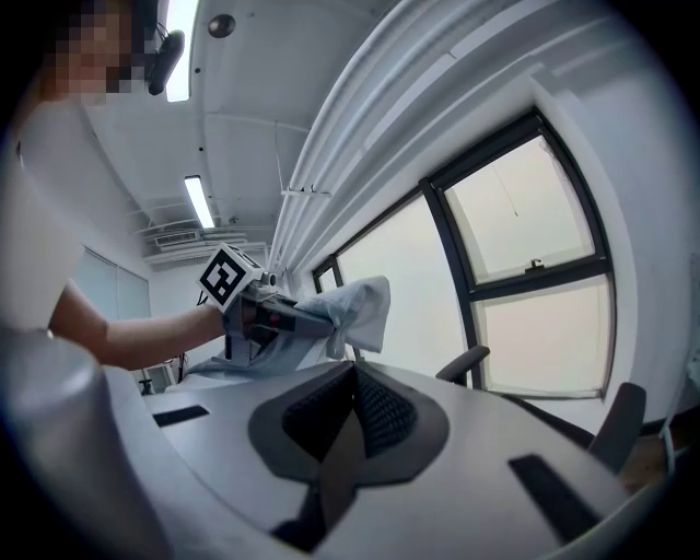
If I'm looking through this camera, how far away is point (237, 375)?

Approximately 19.7 centimeters.

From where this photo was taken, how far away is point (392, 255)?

Approximately 154.7 centimeters.

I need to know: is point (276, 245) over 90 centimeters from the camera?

Yep.

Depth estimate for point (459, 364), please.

Approximately 50.7 centimeters.

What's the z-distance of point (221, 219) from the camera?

Approximately 273.3 centimeters.

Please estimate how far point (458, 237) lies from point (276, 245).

Approximately 202.5 centimeters.

